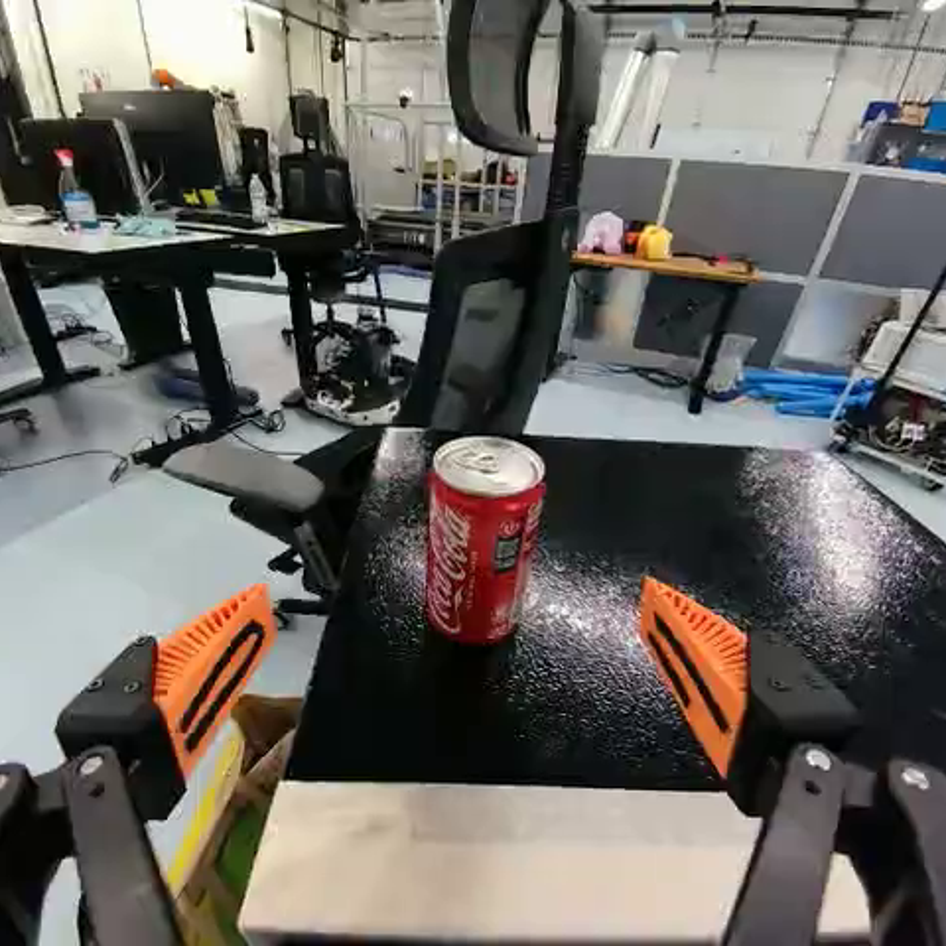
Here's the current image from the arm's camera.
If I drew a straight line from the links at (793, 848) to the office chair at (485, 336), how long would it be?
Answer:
approx. 23.7 in
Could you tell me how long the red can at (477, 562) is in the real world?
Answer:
approx. 4.6 in
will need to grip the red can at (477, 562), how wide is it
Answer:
approx. 2.1 in
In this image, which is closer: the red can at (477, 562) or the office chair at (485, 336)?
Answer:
the red can
